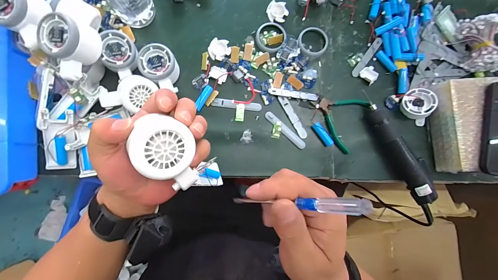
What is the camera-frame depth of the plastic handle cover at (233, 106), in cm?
42.6
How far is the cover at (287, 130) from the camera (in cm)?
42.9
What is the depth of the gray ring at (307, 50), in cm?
44.1
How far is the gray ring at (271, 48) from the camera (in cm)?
43.6
